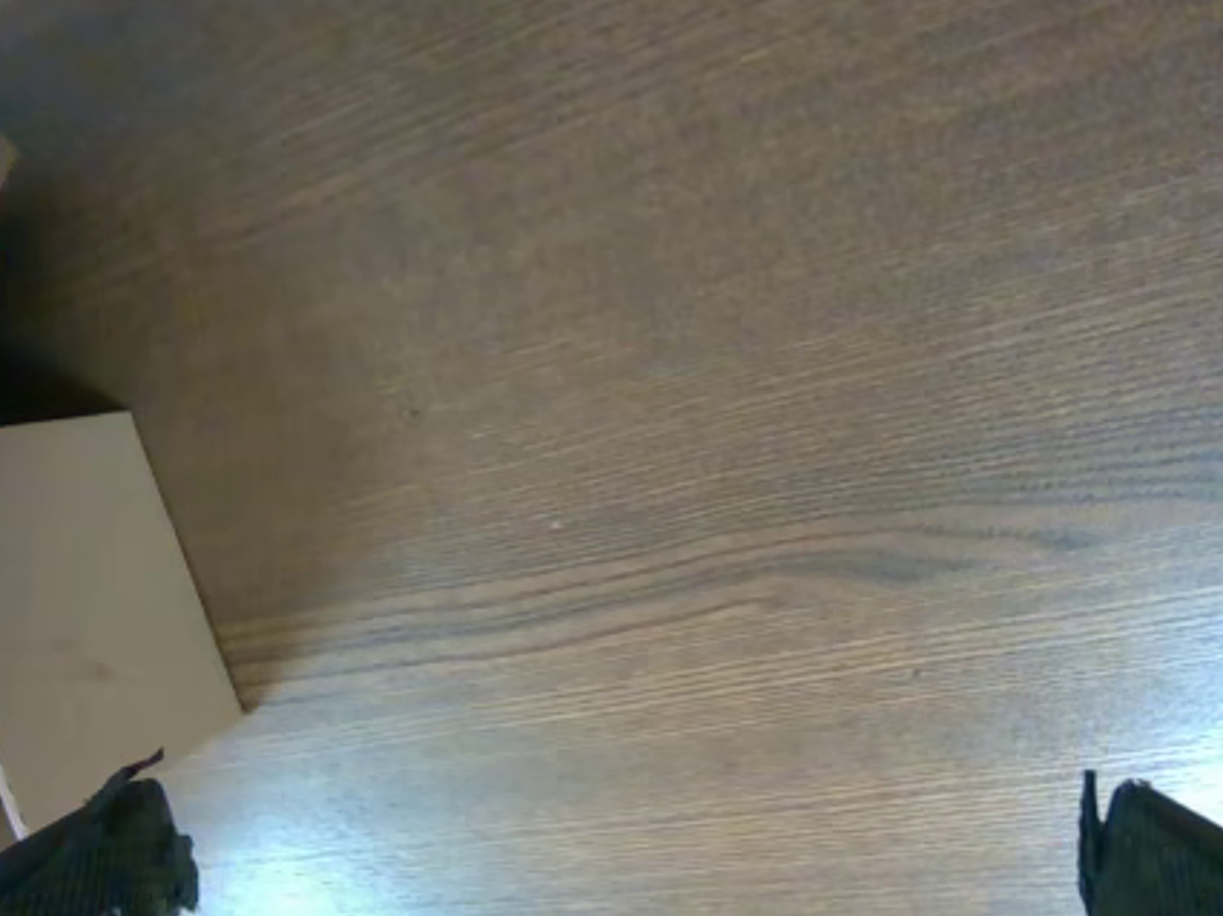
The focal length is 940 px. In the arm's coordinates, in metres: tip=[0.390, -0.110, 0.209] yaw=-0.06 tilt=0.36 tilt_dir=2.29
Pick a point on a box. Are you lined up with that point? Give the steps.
Box: pixel (12, 509)
Where the gripper would land: (815, 483)
Gap right in the image ≈ -0.262 m
Gap up in the image ≈ -0.012 m
Image right, in the arm's axes = (cos(yaw), sin(yaw)) = (cos(-0.06), sin(-0.06)) = (0.998, -0.060)
Image up, in the arm's axes = (-sin(yaw), cos(yaw)) = (0.060, 0.998)
Move = gap right × image right + gap up × image up = -0.262 × (0.998, -0.060) + (-0.012) × (0.060, 0.998) = (-0.262, 0.004) m
Target = tip + move = (0.390, -0.110) + (-0.262, 0.004) = (0.128, -0.106) m
Length of the move = √((-0.262)² + 0.004²) = 0.262 m
Lined up (within 0.02 m)? 0.262 ≥ 0.02, so no
